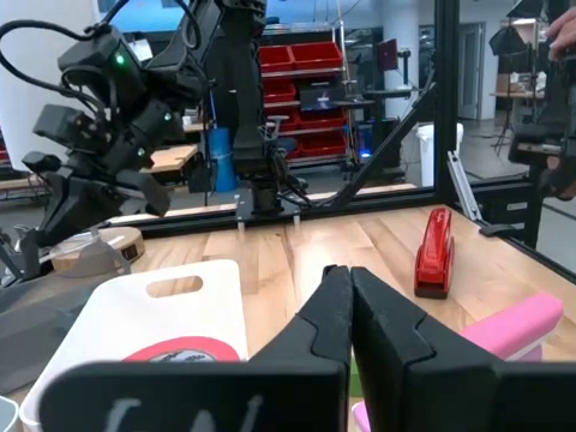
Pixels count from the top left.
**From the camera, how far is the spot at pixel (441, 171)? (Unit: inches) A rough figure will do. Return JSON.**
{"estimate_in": 30}

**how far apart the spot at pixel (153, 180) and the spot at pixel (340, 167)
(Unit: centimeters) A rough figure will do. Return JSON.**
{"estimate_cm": 399}

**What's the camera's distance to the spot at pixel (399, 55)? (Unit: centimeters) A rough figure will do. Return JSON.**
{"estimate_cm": 356}

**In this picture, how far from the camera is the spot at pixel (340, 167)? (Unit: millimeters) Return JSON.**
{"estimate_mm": 4305}

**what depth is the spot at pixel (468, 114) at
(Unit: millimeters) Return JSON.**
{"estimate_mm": 4489}

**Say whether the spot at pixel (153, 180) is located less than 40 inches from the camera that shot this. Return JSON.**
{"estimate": true}

